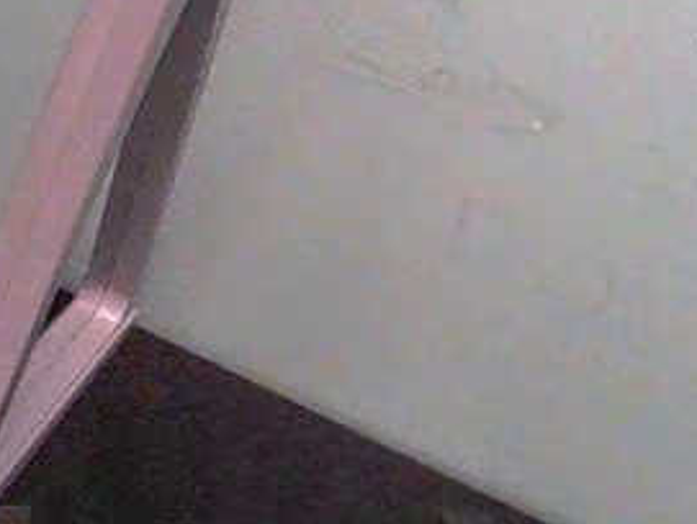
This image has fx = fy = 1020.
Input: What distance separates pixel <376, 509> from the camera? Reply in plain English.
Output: Pixel <376, 509> sits about 16.1 inches away.
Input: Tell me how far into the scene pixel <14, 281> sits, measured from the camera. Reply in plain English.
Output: Approximately 10.5 inches.
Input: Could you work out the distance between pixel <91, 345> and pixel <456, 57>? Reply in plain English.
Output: Approximately 7.1 inches.
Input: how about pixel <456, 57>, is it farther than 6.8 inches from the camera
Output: yep
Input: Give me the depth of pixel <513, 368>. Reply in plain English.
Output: Around 17.1 inches.
